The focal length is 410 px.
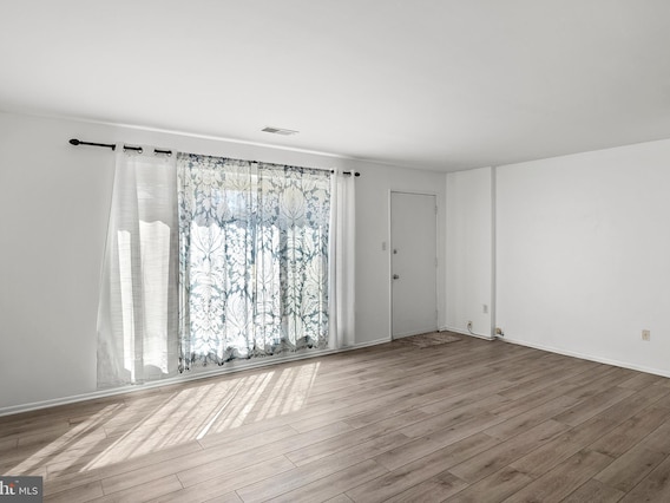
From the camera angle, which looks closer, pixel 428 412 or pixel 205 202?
pixel 428 412

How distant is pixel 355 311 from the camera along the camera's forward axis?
544 cm

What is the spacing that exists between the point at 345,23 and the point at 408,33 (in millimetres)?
339

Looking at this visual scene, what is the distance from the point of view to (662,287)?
14.1 ft

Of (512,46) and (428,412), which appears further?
(428,412)

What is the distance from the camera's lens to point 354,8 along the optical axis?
1.84 meters

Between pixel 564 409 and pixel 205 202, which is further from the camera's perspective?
pixel 205 202

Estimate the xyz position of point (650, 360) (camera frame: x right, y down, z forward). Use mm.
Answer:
(3401, 1176, 4400)

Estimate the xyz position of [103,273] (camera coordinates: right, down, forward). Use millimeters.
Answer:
(-2067, 195, 3686)

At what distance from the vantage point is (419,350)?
5334 millimetres

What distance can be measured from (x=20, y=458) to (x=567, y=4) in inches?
158

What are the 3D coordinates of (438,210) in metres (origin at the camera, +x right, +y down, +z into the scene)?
(1.61, -0.63, 6.40)

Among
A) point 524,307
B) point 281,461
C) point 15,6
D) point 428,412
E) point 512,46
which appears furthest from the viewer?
point 524,307

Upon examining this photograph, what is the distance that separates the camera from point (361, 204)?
550cm

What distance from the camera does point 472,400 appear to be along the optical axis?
11.9 ft

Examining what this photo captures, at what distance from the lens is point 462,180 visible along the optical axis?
6.30 metres

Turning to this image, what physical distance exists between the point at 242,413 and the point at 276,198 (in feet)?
7.56

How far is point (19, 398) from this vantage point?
340cm

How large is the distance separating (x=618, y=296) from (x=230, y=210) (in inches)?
174

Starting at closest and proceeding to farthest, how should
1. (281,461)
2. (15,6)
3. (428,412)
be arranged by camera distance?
(15,6), (281,461), (428,412)

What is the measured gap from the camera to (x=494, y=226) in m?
5.93

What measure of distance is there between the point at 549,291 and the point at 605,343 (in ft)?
2.82

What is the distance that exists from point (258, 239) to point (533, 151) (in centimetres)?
339
